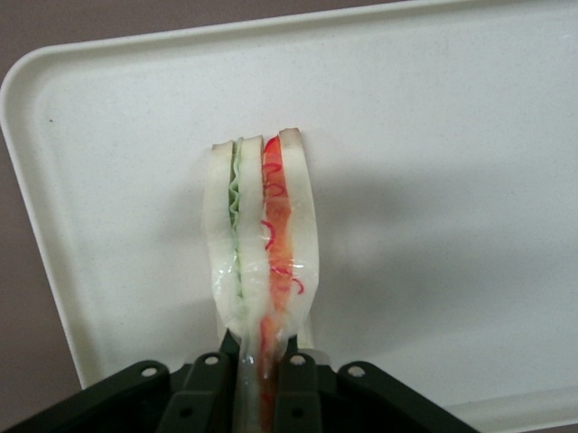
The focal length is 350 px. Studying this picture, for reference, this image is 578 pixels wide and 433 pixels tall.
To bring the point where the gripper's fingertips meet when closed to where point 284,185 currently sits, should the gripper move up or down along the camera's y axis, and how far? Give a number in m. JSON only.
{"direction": "up", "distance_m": 0.069}

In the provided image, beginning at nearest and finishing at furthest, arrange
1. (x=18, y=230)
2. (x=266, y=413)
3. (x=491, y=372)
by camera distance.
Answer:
(x=266, y=413) → (x=18, y=230) → (x=491, y=372)

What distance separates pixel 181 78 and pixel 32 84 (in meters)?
0.073

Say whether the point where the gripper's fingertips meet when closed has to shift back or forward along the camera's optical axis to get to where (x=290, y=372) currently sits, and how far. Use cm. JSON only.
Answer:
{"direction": "back", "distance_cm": 5.2}

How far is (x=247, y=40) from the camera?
0.591 ft

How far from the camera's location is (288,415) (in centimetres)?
8.5

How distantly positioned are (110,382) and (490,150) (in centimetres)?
21.5

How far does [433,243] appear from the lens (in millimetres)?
211

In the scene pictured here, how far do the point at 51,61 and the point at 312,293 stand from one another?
169mm

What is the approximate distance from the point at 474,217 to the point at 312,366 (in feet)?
0.486

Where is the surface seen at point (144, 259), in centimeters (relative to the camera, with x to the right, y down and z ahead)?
(-8.5, 2.2, 20.2)

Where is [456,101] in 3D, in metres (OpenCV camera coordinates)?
(0.092, -0.067, 0.194)

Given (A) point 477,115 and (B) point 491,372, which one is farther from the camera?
(B) point 491,372

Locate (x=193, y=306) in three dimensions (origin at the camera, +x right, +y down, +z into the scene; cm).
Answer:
(-5.9, 5.1, 21.0)

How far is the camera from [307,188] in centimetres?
15.8

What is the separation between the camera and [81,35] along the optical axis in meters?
0.178

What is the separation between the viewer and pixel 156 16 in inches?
6.99

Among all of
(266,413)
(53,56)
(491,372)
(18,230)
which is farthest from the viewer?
(491,372)

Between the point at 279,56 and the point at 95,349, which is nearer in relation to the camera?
the point at 279,56

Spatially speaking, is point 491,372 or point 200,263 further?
point 491,372

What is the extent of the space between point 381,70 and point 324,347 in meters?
0.167

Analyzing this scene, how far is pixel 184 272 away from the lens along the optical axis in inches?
8.09

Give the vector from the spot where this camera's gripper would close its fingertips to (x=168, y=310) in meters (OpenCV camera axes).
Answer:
(-0.062, 0.001, 0.046)

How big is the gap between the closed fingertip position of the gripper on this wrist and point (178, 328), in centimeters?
7.6

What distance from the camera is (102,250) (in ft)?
0.655

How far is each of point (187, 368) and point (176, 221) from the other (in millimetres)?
98

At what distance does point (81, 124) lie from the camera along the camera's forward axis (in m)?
0.185
